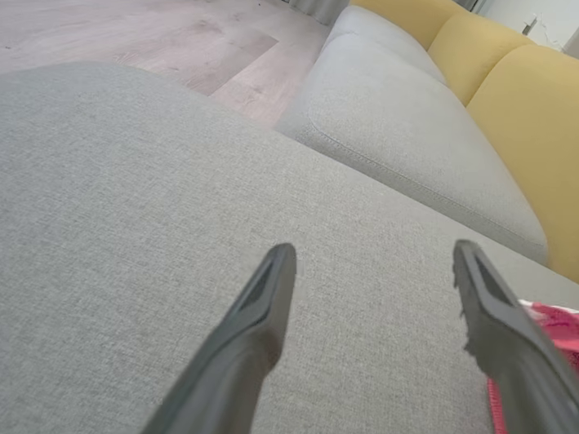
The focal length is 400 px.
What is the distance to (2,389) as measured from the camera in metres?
0.182

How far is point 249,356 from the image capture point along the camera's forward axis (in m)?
0.077

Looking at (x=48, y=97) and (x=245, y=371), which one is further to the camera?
(x=48, y=97)

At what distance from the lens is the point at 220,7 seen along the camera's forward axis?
235.0 centimetres

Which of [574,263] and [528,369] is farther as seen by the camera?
[574,263]

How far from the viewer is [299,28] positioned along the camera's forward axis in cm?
289.7

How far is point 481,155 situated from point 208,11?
1.812m

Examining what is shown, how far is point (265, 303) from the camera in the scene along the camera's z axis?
8.7 centimetres

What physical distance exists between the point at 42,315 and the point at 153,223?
0.275 feet

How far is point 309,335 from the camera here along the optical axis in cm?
24.6

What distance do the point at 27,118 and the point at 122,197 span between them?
0.350ft

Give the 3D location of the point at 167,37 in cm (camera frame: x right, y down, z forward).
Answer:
(-45.6, -68.2, 162.6)

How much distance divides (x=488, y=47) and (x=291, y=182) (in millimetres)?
1603

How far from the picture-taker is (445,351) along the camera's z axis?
272 millimetres

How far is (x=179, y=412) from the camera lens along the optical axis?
0.211 feet

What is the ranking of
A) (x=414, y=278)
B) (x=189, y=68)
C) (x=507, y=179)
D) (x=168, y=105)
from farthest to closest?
(x=189, y=68)
(x=507, y=179)
(x=168, y=105)
(x=414, y=278)

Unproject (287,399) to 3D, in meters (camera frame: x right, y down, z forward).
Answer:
(-0.001, 0.096, 0.212)

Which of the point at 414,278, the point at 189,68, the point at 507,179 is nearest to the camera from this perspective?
the point at 414,278

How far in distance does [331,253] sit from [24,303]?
7.35 inches

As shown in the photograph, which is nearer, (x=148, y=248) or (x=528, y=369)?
(x=528, y=369)

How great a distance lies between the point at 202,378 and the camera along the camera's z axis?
0.230 feet

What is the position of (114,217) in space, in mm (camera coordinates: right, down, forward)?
(-105, 0, 270)

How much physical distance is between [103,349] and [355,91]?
0.714 meters
